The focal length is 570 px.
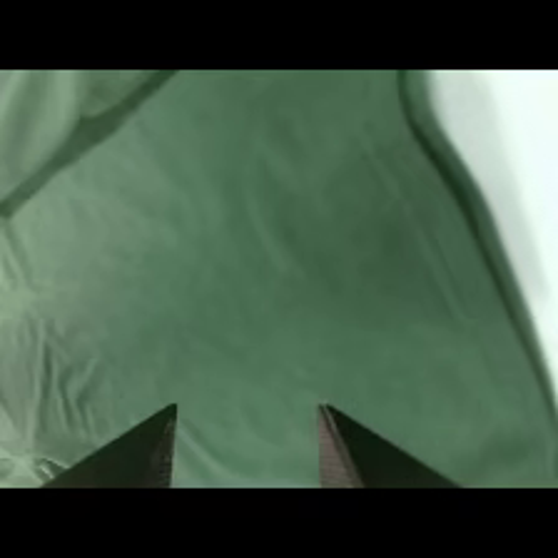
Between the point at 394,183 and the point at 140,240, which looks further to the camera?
the point at 140,240

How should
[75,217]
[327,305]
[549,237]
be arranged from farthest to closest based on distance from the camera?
[75,217]
[327,305]
[549,237]

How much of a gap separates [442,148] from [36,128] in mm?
260

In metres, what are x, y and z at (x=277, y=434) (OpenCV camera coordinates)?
(0.018, 0.063, 0.288)

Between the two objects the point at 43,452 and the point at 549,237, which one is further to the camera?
the point at 43,452

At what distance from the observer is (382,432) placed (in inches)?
9.48

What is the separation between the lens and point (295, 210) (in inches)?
9.36

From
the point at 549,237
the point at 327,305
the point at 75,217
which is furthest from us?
the point at 75,217

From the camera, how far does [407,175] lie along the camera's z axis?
7.81 inches

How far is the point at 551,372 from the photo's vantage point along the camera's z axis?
185 mm

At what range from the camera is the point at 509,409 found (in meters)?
0.199

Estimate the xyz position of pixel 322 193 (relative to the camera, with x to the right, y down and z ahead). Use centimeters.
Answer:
(3.2, -4.6, 22.6)

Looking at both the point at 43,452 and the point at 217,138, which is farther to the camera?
the point at 43,452

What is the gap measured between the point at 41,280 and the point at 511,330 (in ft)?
1.016

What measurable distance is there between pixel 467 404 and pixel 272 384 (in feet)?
0.320

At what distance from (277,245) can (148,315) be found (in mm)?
116

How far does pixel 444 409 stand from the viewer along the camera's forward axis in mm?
217

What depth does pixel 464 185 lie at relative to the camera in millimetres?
185

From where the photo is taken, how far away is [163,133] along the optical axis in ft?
0.922

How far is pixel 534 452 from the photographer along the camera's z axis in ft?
0.647

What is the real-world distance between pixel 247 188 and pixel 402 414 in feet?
0.384

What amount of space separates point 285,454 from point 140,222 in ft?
0.481

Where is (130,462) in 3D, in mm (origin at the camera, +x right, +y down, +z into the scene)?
(-28, 38, 144)
